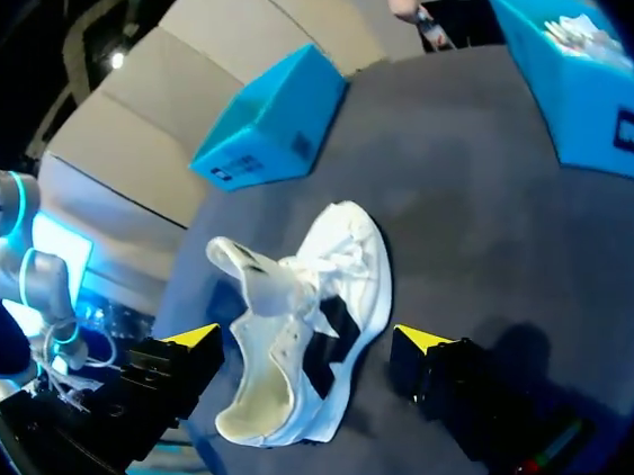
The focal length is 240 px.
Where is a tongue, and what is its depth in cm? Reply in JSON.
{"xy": [273, 292], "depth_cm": 16.0}
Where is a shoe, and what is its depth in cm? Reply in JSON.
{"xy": [320, 303], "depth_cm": 20.2}
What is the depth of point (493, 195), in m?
0.20
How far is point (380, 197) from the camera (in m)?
0.30
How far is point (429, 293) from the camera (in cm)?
21.5
